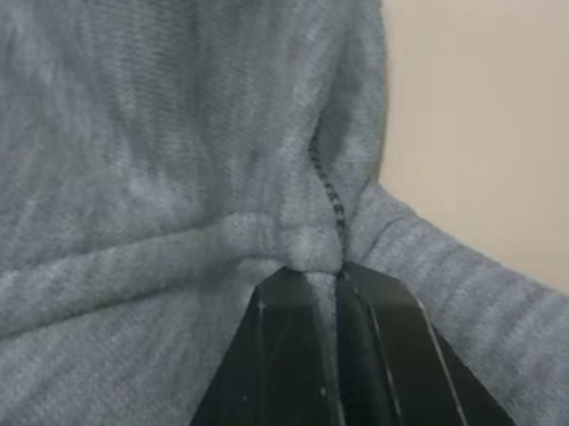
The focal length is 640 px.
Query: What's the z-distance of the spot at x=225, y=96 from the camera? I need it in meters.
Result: 0.097
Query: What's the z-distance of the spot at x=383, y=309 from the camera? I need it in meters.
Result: 0.076
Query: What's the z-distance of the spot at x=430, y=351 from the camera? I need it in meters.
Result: 0.071
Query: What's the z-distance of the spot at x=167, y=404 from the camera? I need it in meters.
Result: 0.078
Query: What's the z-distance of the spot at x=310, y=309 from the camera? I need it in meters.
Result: 0.076
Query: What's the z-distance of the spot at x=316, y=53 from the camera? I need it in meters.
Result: 0.098
